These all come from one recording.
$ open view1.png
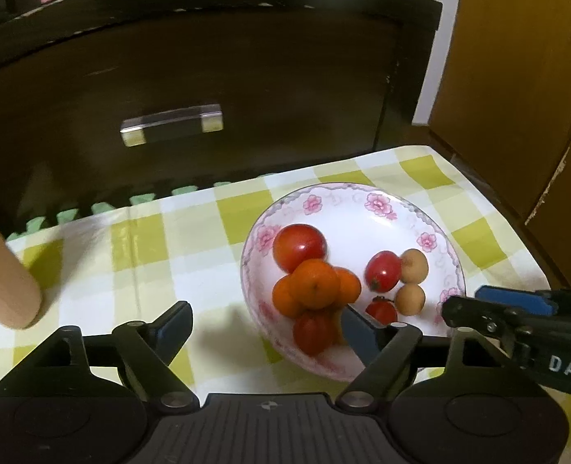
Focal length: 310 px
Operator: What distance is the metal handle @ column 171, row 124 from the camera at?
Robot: 24 centimeters
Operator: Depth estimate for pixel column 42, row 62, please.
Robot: 16 centimeters
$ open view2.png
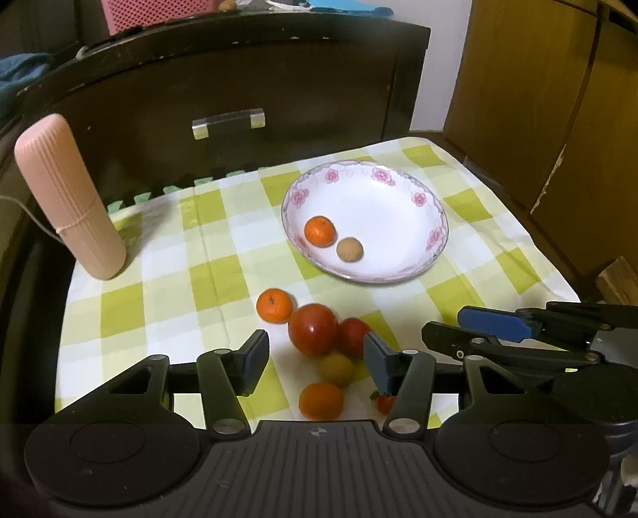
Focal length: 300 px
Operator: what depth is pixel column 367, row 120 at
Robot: 39 centimeters
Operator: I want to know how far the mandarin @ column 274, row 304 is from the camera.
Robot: 25 centimeters
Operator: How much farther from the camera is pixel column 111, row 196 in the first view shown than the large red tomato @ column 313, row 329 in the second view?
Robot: 6 centimeters
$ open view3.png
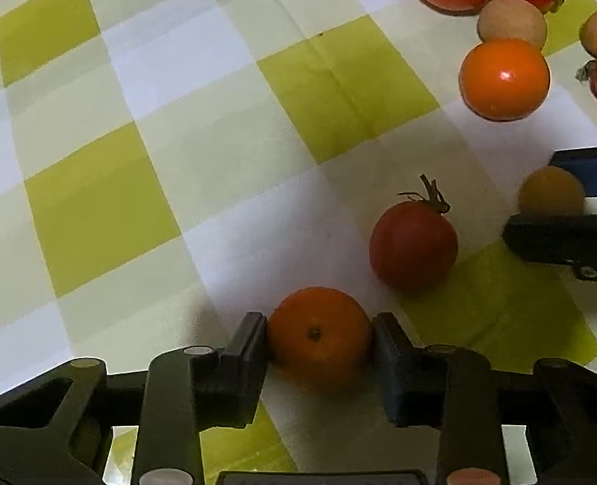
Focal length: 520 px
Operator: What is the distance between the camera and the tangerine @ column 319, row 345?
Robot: 14 centimeters
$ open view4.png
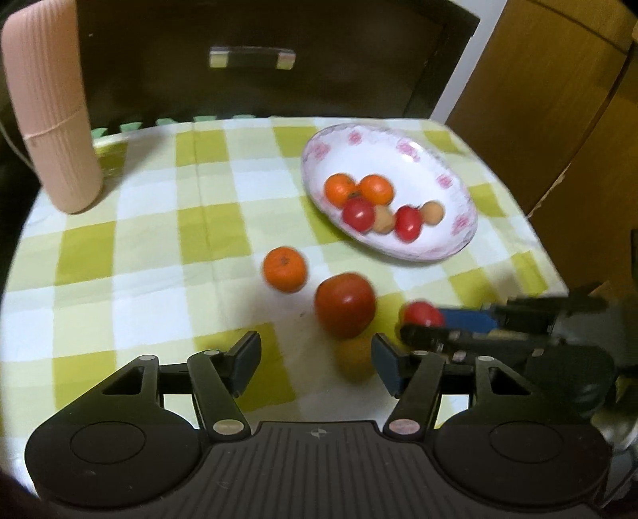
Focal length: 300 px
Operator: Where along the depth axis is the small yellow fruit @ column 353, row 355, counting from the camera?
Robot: 18 centimeters
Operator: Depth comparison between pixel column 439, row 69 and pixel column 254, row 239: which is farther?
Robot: pixel column 439, row 69
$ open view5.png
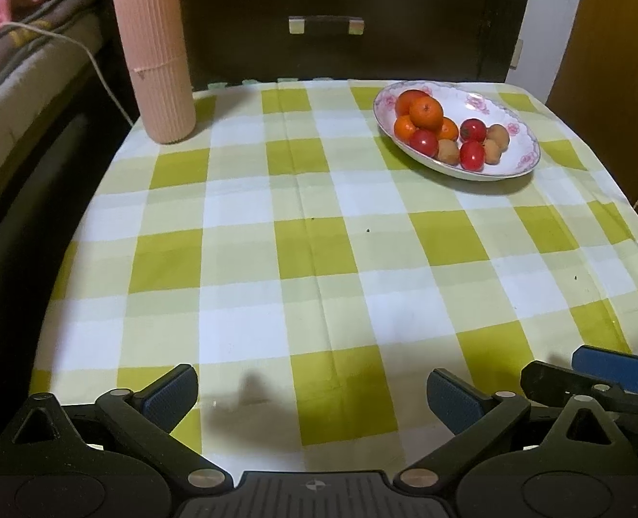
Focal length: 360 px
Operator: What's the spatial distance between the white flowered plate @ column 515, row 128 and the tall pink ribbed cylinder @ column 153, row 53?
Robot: 38 centimeters
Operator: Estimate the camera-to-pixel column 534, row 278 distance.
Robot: 26 centimeters
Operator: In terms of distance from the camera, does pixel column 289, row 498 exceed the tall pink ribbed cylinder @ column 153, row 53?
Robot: no
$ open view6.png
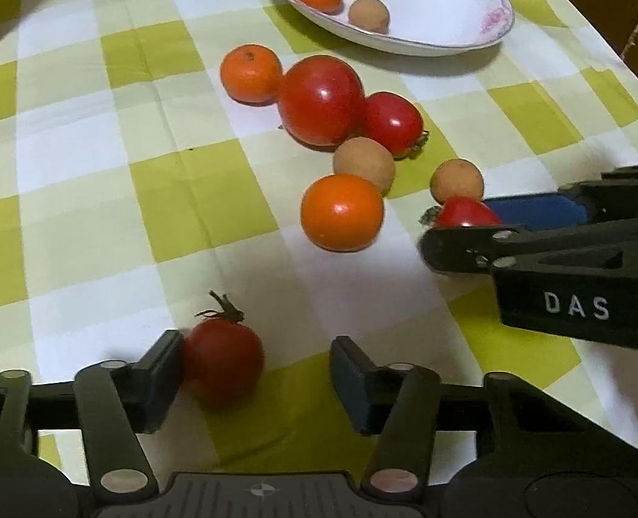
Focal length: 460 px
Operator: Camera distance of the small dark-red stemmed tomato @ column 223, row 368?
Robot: 14 centimeters
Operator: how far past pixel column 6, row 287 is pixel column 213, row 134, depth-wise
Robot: 6 centimeters
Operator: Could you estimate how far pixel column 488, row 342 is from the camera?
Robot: 19 centimeters
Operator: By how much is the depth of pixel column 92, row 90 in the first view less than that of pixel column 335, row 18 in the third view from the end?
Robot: 3 centimeters
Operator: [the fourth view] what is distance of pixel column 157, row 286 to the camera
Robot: 19 centimeters
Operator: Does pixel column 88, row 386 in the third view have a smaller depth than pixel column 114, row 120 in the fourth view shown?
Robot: yes
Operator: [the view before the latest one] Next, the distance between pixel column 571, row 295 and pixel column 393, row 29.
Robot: 37 centimeters
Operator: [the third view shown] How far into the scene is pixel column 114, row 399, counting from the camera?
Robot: 10 centimeters
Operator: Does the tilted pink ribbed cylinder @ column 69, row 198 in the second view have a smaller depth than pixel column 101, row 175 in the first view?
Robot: yes
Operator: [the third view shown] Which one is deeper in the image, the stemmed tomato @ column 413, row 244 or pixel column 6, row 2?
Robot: pixel column 6, row 2
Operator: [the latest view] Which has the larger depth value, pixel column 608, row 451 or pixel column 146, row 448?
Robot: pixel column 146, row 448
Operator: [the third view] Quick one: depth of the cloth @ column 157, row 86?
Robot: 21 centimeters
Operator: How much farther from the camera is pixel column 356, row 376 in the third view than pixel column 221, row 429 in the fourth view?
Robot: 9 centimeters
